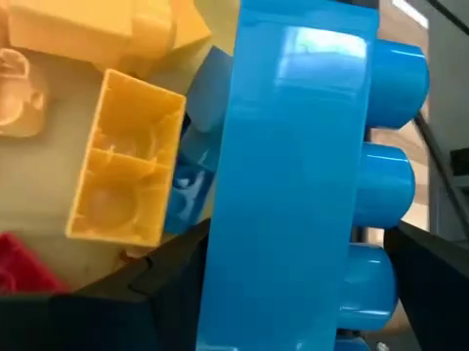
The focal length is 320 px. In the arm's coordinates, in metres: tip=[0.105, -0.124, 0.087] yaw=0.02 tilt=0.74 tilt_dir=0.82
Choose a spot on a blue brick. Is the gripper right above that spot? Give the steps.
Blue brick: at (293, 167)
Where the gripper would land: (304, 232)
Gap right in the image: about -0.023 m
Gap up in the image: about 0.016 m
Image right, in the arm's axes = (cos(yaw), sin(yaw)) = (cos(0.02), sin(0.02)) = (1.000, 0.020)
Image up, in the arm's axes = (-sin(yaw), cos(yaw)) = (-0.020, 1.000)
Move = gap right * image right + gap up * image up = -0.023 * (1.000, 0.020) + 0.016 * (-0.020, 1.000) = (-0.023, 0.016) m
Target = tip + move = (0.105, -0.124) + (-0.023, 0.016) = (0.082, -0.108) m
Distance to move = sqrt((-0.023)^2 + 0.016^2) = 0.028 m
Lined up (within 0.02 m)? 0.028 >= 0.02, so no
